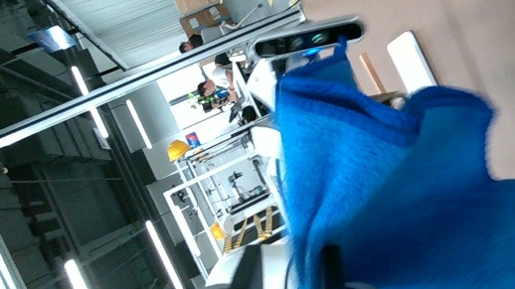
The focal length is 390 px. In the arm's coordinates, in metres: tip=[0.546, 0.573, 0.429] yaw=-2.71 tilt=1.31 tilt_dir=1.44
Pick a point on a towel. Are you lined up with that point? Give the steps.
Towel: pixel (391, 185)
Where the gripper would land if it went straight down: (409, 202)
Gap right in the image: about -0.008 m
Gap up in the image: about 0.008 m
Image right, in the arm's axes = (cos(yaw), sin(yaw)) = (cos(-2.71), sin(-2.71)) = (-0.908, -0.418)
Image up, in the arm's axes = (-sin(yaw), cos(yaw)) = (0.418, -0.908)
Move = gap right * image right + gap up * image up = -0.008 * (-0.908, -0.418) + 0.008 * (0.418, -0.908) = (0.011, -0.004) m
Goal = tip + move = (0.546, 0.573) + (0.011, -0.004) = (0.557, 0.569) m
Length of the move = sqrt(0.011^2 + (-0.004)^2) = 0.012 m
Lined up (within 0.02 m)? 0.012 < 0.02, so yes
